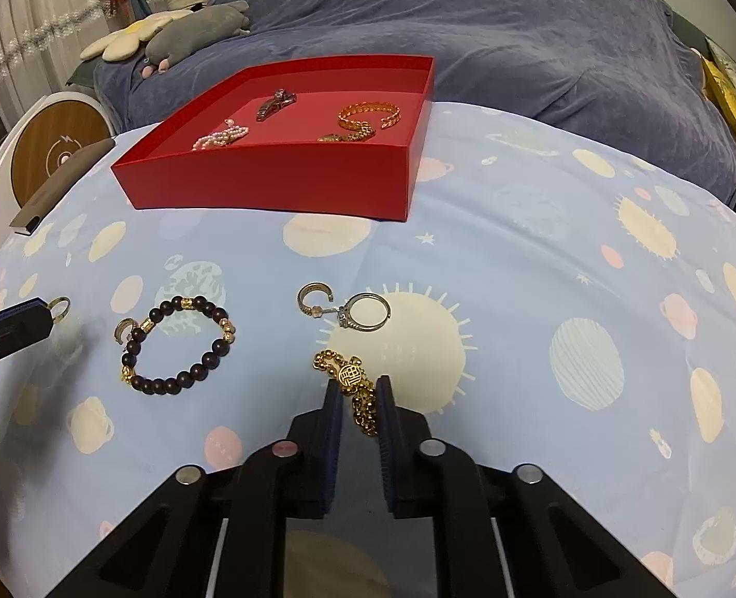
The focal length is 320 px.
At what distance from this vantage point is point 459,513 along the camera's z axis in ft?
0.179

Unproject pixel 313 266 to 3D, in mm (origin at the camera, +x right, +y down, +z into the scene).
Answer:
(-29, -17, 166)

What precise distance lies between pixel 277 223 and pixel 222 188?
48mm

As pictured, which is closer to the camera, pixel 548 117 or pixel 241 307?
pixel 241 307

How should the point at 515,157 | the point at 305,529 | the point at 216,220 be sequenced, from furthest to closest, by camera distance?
the point at 515,157
the point at 216,220
the point at 305,529

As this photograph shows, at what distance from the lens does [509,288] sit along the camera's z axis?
0.497 feet

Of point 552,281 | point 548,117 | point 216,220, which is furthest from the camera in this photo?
point 548,117

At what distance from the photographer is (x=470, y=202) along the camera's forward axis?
7.41 inches

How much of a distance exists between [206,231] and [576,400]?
9.16 inches

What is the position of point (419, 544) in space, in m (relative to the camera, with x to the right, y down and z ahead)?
(0.020, 0.088, 0.089)

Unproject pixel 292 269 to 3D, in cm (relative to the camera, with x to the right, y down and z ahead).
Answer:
(-4.0, -1.6, 16.6)

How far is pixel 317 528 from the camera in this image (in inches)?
3.71

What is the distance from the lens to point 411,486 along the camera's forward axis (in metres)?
0.068

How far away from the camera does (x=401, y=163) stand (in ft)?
0.485

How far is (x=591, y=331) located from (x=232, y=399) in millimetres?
176

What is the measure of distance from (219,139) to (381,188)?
0.656ft

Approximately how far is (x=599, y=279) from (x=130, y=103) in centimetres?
133.7

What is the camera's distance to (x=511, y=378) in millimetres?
125

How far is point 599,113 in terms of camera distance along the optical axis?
50.1cm

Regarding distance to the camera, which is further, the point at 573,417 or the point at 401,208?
the point at 401,208

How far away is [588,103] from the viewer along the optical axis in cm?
50.1

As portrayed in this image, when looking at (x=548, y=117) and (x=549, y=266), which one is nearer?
(x=549, y=266)

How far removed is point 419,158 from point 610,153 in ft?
0.794
